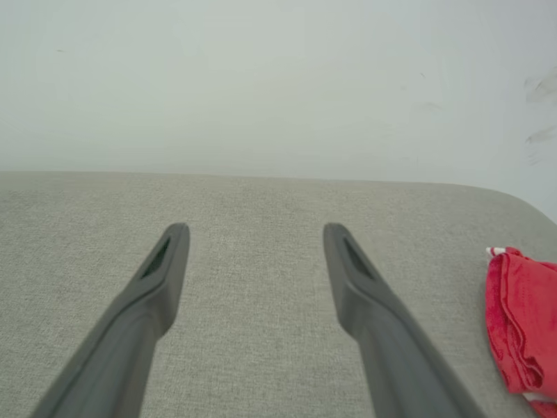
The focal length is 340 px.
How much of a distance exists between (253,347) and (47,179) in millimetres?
434

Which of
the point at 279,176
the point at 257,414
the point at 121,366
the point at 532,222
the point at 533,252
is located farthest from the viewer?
the point at 279,176

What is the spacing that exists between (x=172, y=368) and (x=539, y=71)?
0.697 metres

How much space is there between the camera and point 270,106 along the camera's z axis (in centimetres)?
61.7

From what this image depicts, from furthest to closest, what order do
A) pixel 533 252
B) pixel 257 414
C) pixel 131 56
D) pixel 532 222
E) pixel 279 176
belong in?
pixel 279 176, pixel 131 56, pixel 532 222, pixel 533 252, pixel 257 414

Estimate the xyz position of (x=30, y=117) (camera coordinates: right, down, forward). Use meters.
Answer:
(-0.493, -0.182, 0.638)

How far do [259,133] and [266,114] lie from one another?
0.039 metres

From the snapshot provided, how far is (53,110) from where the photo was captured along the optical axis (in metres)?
0.630

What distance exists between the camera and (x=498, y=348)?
257 mm

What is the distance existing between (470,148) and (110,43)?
26.30 inches

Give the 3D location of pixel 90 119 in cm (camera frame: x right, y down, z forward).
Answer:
(-36.4, -17.4, 63.7)

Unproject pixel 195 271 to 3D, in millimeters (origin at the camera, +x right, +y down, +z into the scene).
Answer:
(-78, 59, 315)

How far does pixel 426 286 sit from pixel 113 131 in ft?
1.990

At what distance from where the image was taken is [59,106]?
0.625 m

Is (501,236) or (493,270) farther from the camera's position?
(501,236)

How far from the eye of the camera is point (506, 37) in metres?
0.554

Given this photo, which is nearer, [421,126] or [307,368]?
[307,368]

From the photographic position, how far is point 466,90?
0.597 metres

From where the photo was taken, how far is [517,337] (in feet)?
0.841

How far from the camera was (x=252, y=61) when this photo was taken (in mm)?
577

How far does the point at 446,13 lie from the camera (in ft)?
1.769

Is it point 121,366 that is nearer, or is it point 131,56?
point 121,366

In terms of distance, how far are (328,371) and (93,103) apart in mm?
624
